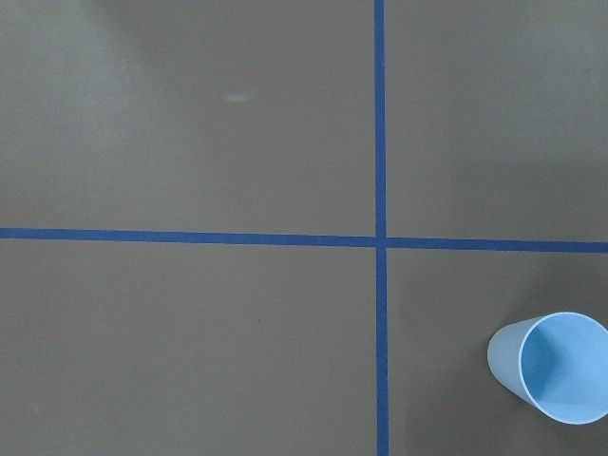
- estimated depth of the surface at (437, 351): 15.7 inches
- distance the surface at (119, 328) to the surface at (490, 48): 18.0 inches
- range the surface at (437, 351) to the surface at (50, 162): 15.9 inches
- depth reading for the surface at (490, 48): 17.9 inches
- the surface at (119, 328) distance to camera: 15.8 inches
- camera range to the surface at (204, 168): 16.9 inches
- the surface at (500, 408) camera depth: 15.3 inches
